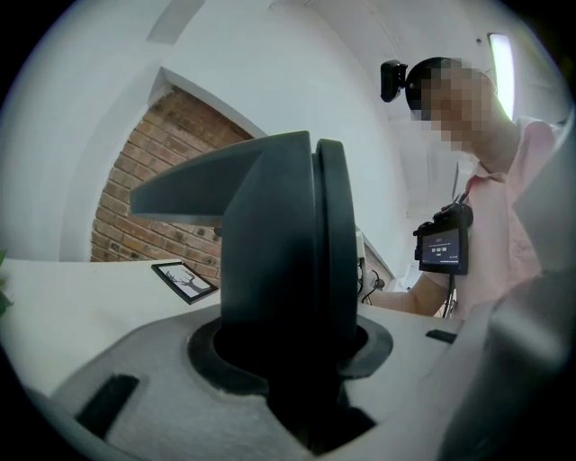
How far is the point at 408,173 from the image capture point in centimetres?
189.9

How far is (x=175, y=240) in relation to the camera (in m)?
0.511

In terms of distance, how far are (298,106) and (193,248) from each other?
88.4 cm

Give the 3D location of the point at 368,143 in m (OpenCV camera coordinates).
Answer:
(0.741, -0.777, 1.019)

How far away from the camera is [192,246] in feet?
1.828

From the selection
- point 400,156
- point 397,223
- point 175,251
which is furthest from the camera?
point 397,223

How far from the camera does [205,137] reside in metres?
0.498

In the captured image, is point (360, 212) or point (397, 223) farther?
point (397, 223)

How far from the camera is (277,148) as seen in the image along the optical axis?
0.215 feet

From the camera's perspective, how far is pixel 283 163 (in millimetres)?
64

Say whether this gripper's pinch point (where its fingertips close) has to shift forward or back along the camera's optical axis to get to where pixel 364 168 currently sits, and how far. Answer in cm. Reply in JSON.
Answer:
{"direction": "forward", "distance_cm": 90.6}

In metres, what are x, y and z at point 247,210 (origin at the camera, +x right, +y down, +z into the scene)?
(-0.019, -0.008, 0.062)

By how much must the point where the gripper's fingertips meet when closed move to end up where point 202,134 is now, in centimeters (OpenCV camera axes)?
(-39.9, -48.0, 37.5)

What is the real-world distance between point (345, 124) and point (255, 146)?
109.5 centimetres

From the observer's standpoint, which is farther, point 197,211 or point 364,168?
point 364,168

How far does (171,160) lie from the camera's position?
0.440m

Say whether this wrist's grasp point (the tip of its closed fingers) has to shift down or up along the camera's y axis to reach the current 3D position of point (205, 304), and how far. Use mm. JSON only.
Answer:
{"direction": "down", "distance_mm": 179}

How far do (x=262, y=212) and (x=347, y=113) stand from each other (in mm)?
1222

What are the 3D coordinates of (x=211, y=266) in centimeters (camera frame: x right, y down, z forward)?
(-38.7, 19.5, 62.7)

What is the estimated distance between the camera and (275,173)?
6.3cm

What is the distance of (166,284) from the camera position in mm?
328

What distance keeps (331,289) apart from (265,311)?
30 millimetres

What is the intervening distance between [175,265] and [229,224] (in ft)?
1.965

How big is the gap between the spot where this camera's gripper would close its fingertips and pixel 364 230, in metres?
1.306

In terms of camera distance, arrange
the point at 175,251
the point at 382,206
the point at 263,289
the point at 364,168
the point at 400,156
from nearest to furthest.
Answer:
the point at 263,289 < the point at 175,251 < the point at 364,168 < the point at 382,206 < the point at 400,156

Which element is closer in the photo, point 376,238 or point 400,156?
point 376,238

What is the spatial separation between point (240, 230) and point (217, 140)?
70.0 cm
